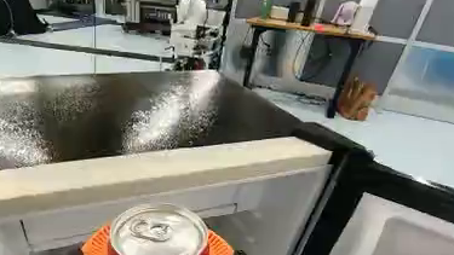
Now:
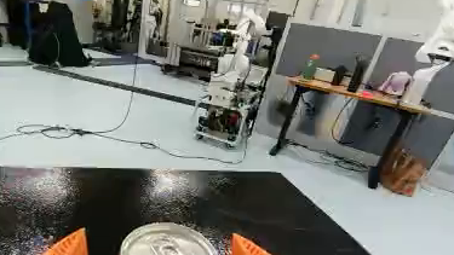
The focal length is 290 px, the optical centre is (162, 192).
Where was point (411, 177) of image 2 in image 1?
[363, 103]
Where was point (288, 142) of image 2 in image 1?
[253, 85]
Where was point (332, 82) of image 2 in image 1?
[287, 19]
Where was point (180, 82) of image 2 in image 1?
[144, 39]
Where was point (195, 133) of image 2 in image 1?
hidden
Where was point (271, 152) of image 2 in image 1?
hidden
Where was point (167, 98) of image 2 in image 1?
[131, 56]
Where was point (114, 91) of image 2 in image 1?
[76, 55]
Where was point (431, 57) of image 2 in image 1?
out of view
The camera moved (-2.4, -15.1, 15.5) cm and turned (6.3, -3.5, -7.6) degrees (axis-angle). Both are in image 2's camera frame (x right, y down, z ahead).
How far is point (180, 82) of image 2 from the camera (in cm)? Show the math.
Same point in image 1: (144, 39)
Lens distortion: small
Without the rotation = (144, 39) rotated by (-6.3, 3.5, 7.6) degrees = (179, 78)
Parallax in y = 78 - 82 = -4 px, too small to triangulate
Depth ≈ 532.6 cm
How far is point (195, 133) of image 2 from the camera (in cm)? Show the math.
Same point in image 1: hidden, so can't triangulate
Depth ≈ 308.6 cm
